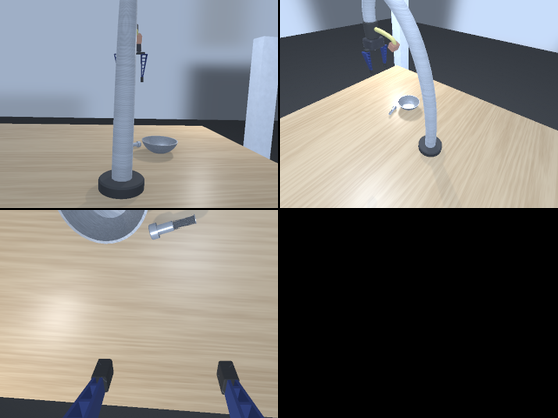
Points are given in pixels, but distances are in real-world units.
Q: Say how far the spot at [124, 308] is from the spot at [34, 356].
A: 0.201 m.
Q: Please report the distance between the lens and the bolt near [170, 226].
A: 0.276 m.
Q: How far away from the viewer does the spot at [130, 250] sit?
A: 0.313 m.
